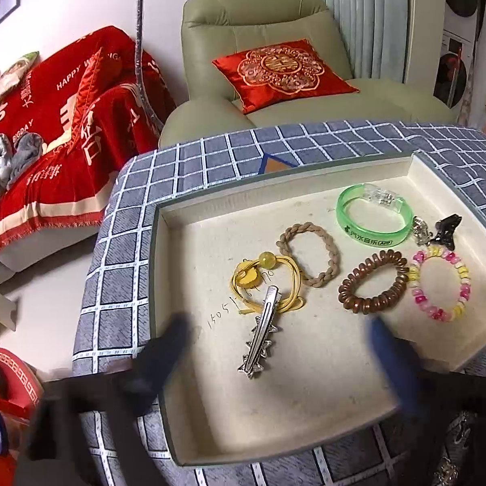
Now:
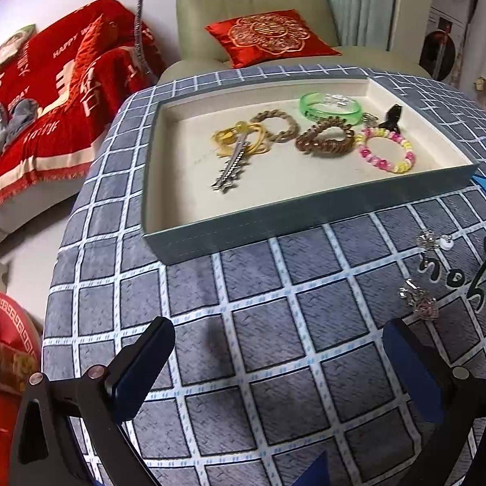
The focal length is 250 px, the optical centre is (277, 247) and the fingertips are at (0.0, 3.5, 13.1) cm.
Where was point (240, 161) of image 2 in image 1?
[271, 328]
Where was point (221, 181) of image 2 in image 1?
[250, 363]
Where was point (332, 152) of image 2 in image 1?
[384, 308]
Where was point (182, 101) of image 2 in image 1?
[187, 203]
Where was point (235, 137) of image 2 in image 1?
[260, 278]
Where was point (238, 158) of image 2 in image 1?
[269, 325]
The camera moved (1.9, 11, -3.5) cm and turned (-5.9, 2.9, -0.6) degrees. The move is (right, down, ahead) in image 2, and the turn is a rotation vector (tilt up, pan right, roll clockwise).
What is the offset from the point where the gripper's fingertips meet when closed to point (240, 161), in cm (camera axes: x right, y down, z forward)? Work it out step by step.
Match in image 1: (271, 328)
Lens distortion: small
Without the rotation = (271, 328) rotated by (5.9, -2.9, 0.6) degrees = (258, 300)
Parallax in y = 300 - 161 = 139 px
Pixels from centre = 300 - 247 = 53 px
Depth = (focal length * move down - pixels from centre * move ahead) / parallax = (250 * 11 - 53 * (-3.5)) / 139 = (2750 - (-185.5)) / 139 = 2935.5 / 139 = 21.1 cm
Right of the camera: about -3.3 cm
Down from the camera: about -7.7 cm
From the fingertips = (right, down, depth) - fingertips = (-3.3, -7.7, 21.1) - (0.0, 3.5, 13.1) = (-3.3, -11.2, 8.0) cm
Is that point where the fingertips would close? no
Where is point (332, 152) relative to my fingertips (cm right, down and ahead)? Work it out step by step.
Match in image 1: (384, 308)
Lens distortion: too large to triangulate
Depth by eye: about 20.3 cm
Right of the camera: about 4.7 cm
Down from the camera: about -8.3 cm
From the fingertips = (right, down, depth) - fingertips = (4.7, -8.3, 20.3) - (0.0, 3.5, 13.1) = (4.7, -11.8, 7.2) cm
Is that point where the fingertips would close? no
